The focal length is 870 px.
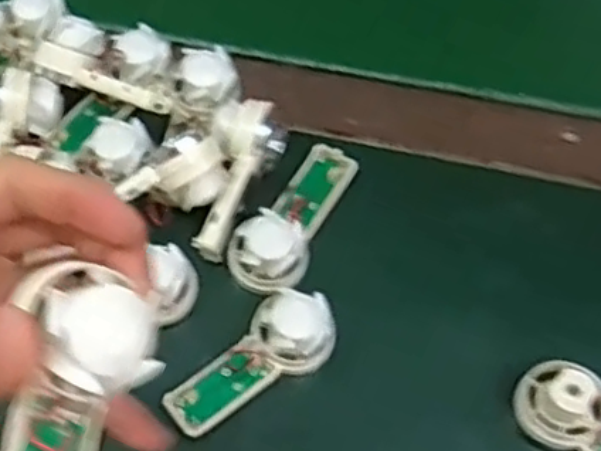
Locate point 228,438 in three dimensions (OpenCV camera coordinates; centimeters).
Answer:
(-3.6, 11.0, 43.9)

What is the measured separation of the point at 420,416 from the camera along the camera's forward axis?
0.457 meters

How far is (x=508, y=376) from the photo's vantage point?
461 mm

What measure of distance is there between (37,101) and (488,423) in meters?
0.293

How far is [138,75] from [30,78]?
2.36 inches

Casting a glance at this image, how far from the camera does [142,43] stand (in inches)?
19.07

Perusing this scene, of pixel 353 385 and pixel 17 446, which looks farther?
pixel 353 385

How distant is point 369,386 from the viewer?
462 mm

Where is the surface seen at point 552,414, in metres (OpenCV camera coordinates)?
(0.117, 0.090, 0.426)

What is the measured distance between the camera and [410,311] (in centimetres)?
47.7

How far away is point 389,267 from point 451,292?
3.5 cm

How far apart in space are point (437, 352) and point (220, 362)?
0.384 feet

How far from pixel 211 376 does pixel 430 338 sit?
0.121 meters

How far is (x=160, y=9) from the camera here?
2.597ft

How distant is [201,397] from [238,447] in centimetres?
3.9

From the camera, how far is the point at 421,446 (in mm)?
450

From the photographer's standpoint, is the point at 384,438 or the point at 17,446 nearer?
the point at 17,446

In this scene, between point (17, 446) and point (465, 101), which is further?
point (465, 101)

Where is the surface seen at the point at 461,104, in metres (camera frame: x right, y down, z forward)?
(0.090, -0.069, 0.522)

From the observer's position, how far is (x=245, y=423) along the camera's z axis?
0.443 metres

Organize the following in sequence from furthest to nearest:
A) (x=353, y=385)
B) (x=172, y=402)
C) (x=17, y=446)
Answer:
(x=353, y=385) > (x=172, y=402) > (x=17, y=446)

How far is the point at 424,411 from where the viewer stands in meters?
0.458

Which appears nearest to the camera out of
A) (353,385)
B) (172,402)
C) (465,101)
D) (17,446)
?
(17,446)
